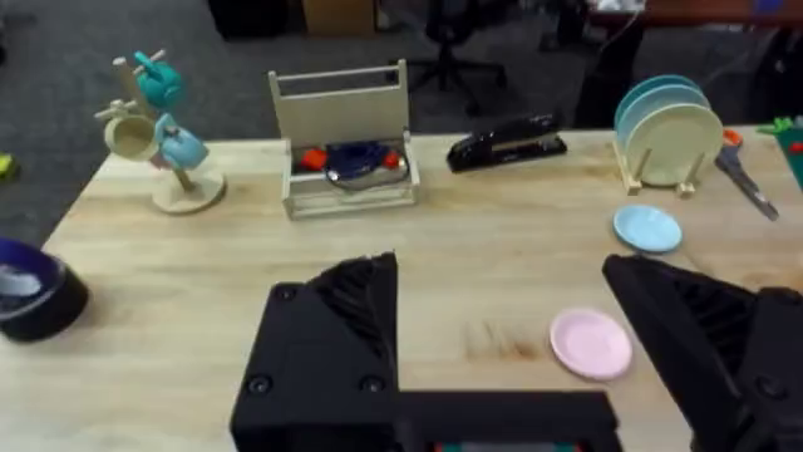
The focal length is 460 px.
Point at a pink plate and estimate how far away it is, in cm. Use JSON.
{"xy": [591, 343], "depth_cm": 47.6}
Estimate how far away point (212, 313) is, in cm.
52.4
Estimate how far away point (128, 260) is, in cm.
58.5
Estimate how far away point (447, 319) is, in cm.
50.6
